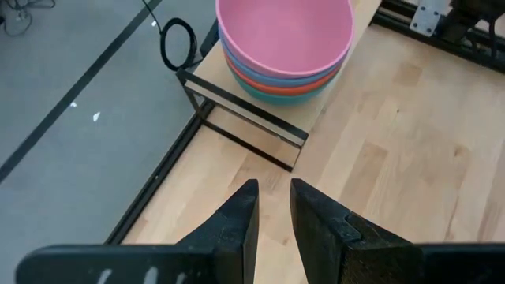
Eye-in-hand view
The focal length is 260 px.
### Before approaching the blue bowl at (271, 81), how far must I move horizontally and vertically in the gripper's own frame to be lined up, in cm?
right: 0.7 centimeters; up: 2.5 centimeters

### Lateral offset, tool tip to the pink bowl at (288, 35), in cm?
right: 3.3 centimeters

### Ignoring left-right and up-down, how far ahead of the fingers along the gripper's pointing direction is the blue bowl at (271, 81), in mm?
around 182 millimeters

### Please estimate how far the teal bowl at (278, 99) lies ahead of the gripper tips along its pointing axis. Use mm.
around 210 millimeters

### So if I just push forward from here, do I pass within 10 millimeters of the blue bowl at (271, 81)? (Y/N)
N

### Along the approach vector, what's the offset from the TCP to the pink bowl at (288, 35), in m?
around 0.263 meters

